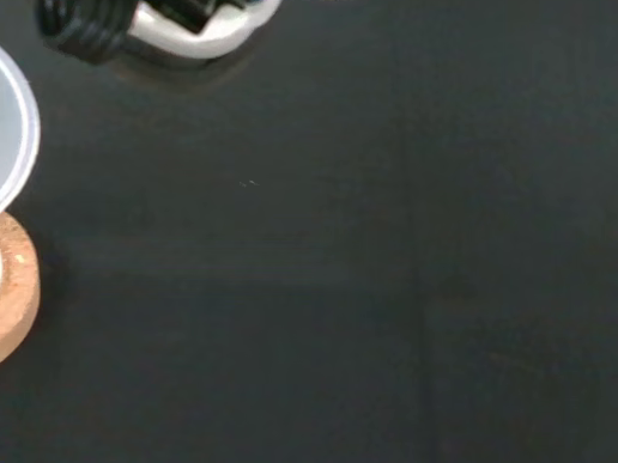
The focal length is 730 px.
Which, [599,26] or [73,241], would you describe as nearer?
[73,241]

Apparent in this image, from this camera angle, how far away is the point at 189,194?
0.403 metres

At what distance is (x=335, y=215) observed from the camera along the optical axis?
1.395ft

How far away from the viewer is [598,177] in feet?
1.638

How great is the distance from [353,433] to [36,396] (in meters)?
0.154

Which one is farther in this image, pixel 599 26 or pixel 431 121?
pixel 599 26

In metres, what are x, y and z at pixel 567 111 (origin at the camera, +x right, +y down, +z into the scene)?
(0.182, -0.085, 0.516)

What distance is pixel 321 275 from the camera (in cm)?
40.7

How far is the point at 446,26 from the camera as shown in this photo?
1.691 ft

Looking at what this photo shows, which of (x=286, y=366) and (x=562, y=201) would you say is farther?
(x=562, y=201)

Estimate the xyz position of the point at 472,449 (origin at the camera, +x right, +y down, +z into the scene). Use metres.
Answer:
(0.086, 0.115, 0.392)

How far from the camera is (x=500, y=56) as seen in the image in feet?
1.705

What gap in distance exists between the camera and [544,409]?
41.4 centimetres

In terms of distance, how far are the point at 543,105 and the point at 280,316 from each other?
255mm

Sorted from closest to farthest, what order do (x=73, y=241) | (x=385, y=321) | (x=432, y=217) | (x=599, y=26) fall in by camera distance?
(x=73, y=241)
(x=385, y=321)
(x=432, y=217)
(x=599, y=26)

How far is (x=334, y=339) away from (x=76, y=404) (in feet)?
0.437

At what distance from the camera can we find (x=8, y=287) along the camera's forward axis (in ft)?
1.070

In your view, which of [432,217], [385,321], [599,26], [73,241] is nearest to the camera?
[73,241]

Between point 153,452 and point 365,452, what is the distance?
4.14 inches

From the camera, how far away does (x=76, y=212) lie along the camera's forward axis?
1.246ft

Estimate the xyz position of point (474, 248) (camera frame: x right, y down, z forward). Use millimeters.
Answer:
(101, 10, 445)

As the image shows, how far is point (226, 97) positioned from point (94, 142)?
8.4 cm

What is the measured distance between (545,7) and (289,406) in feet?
1.213
